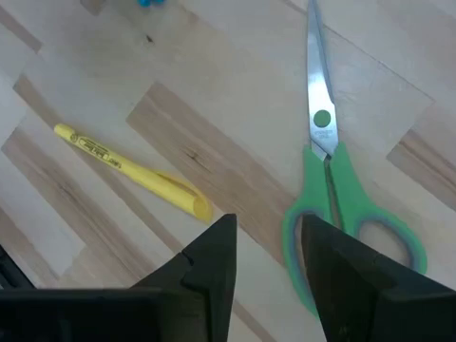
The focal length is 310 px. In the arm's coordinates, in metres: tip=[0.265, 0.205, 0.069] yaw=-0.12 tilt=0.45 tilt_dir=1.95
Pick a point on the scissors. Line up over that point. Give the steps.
Scissors: pixel (327, 161)
Spot straight below the gripper: (288, 206)
Offset right in the image ~ 0.025 m
Offset up in the image ~ 0.029 m
Image right, in the arm's axes = (cos(yaw), sin(yaw)) = (cos(-0.12), sin(-0.12)) = (0.993, -0.120)
Image up, in the arm's axes = (-sin(yaw), cos(yaw)) = (0.120, 0.993)
Move = offset right * image right + offset up * image up = 0.025 * (0.993, -0.120) + 0.029 * (0.120, 0.993) = (0.028, 0.026) m
Target = tip + move = (0.265, 0.205) + (0.028, 0.026) = (0.293, 0.231) m
Length of the move = sqrt(0.028**2 + 0.026**2) = 0.038 m
Lined up before the move (within 0.02 m)? 0.038 >= 0.02, so no
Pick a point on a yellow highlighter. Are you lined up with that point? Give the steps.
Yellow highlighter: pixel (170, 188)
Spot straight below the gripper: (288, 206)
Offset right in the image ~ -0.076 m
Offset up in the image ~ 0.011 m
Image right, in the arm's axes = (cos(yaw), sin(yaw)) = (cos(-0.12), sin(-0.12)) = (0.993, -0.120)
Image up, in the arm's axes = (-sin(yaw), cos(yaw)) = (0.120, 0.993)
Move = offset right * image right + offset up * image up = -0.076 * (0.993, -0.120) + 0.011 * (0.120, 0.993) = (-0.074, 0.020) m
Target = tip + move = (0.265, 0.205) + (-0.074, 0.020) = (0.191, 0.225) m
Length of the move = sqrt((-0.074)**2 + 0.020**2) = 0.077 m
Lined up (within 0.02 m)? 0.077 >= 0.02, so no
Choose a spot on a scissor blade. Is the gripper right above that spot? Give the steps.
Scissor blade: pixel (325, 136)
Spot straight below the gripper: (288, 206)
Offset right in the image ~ 0.023 m
Offset up in the image ~ 0.044 m
Image right, in the arm's axes = (cos(yaw), sin(yaw)) = (cos(-0.12), sin(-0.12)) = (0.993, -0.120)
Image up, in the arm's axes = (-sin(yaw), cos(yaw)) = (0.120, 0.993)
Move = offset right * image right + offset up * image up = 0.023 * (0.993, -0.120) + 0.044 * (0.120, 0.993) = (0.028, 0.041) m
Target = tip + move = (0.265, 0.205) + (0.028, 0.041) = (0.293, 0.246) m
Length of the move = sqrt(0.028**2 + 0.041**2) = 0.050 m
Lined up (within 0.02 m)? 0.050 >= 0.02, so no
